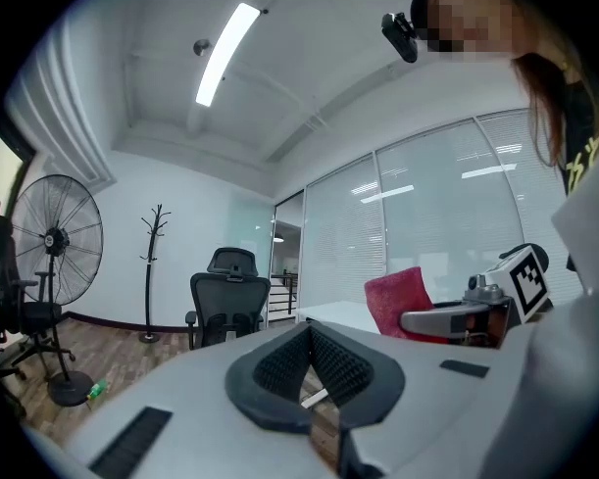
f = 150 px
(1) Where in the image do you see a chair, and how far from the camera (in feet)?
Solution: (229,303), 2.9 ft
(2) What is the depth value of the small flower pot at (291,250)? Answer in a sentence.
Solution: I don't see the small flower pot anywhere in the frame.
